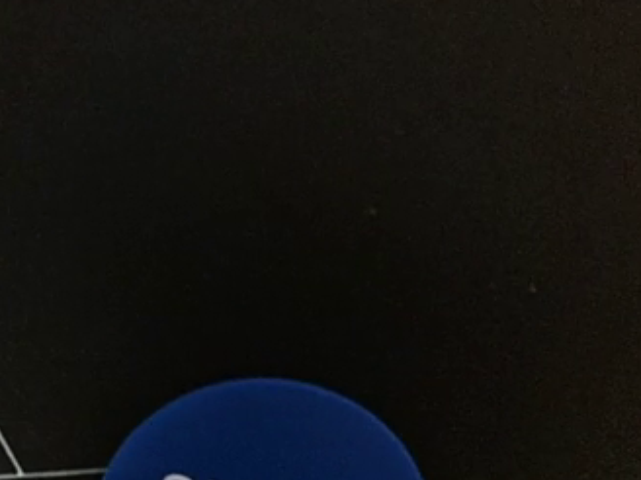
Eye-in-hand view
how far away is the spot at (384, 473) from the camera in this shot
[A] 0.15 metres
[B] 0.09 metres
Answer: [B] 0.09 metres
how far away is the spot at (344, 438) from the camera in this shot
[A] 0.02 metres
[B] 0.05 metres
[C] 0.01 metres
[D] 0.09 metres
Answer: [D] 0.09 metres
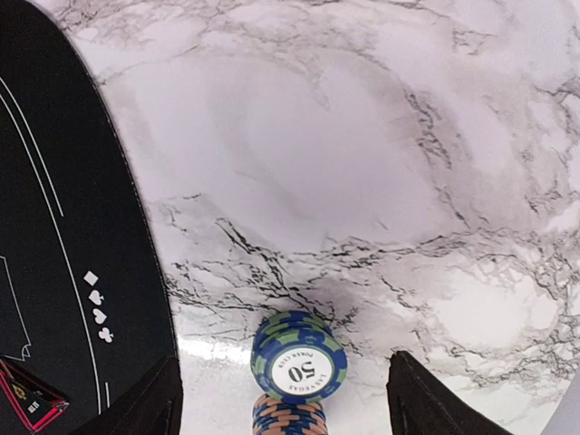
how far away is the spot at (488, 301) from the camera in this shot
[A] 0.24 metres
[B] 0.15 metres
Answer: [B] 0.15 metres
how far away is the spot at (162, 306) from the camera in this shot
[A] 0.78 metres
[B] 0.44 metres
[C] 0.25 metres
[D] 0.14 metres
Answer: [D] 0.14 metres
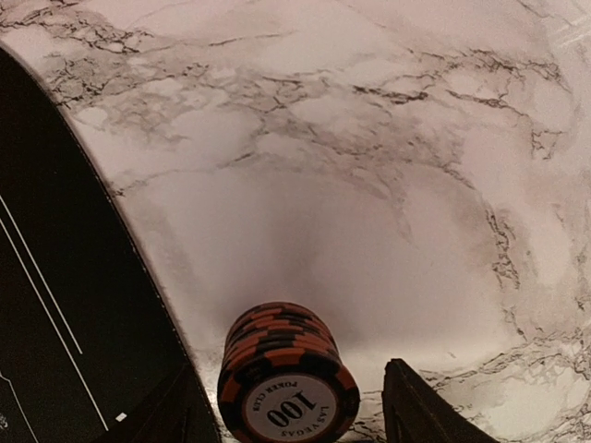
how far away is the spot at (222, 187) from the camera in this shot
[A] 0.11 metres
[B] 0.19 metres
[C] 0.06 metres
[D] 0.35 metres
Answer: [A] 0.11 metres
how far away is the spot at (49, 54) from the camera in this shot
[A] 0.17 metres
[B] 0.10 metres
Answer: [B] 0.10 metres
